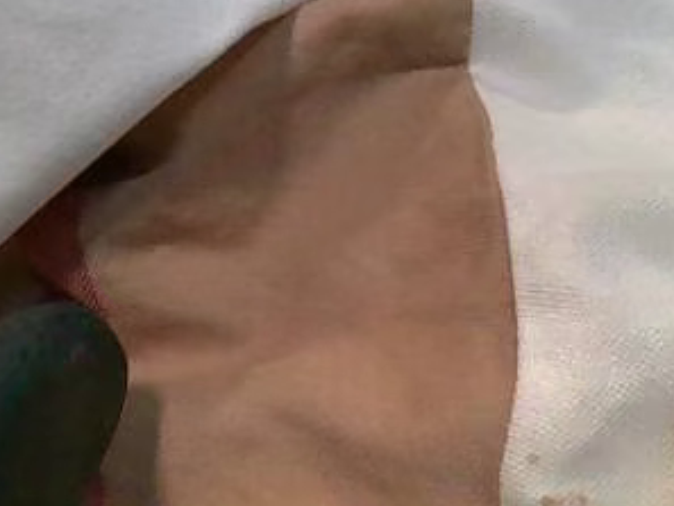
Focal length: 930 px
1. What is the distance between the camera and point 493,311 (cm)? A rough figure will do. Number only.
12
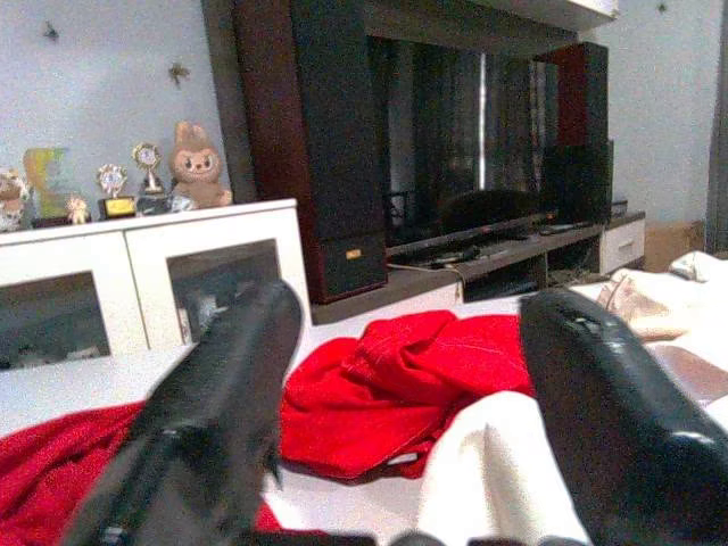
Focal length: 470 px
2. What is the distance between the camera and point 387,404 (cm)? A rough figure will do. Number only.
32
